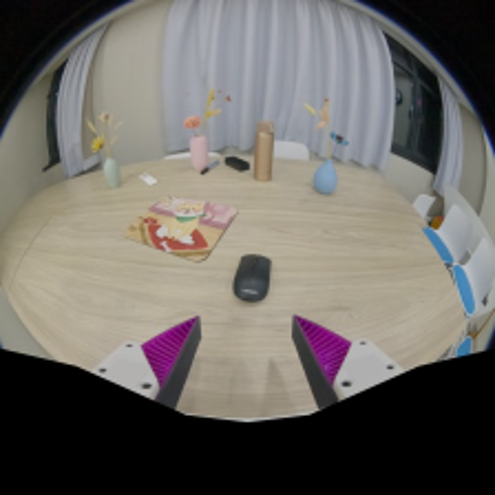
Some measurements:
Looking at a transparency of this image from the side where it reads correctly, is the blue vase at (325,180) to the left or right? Return JSON.
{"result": "right"}

Would an on-camera flash light the tan bottle at (264,149) more strongly than the black mouse? Return JSON.
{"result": "no"}

If a sideways scanning beam hits the blue vase at (325,180) after the pink vase at (197,144), is it travelling toward the left or right? Return JSON.
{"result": "right"}

A shout from the camera bounces off each object. Which of the blue vase at (325,180) or the black mouse sends its echo back quicker? Return JSON.
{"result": "the black mouse"}

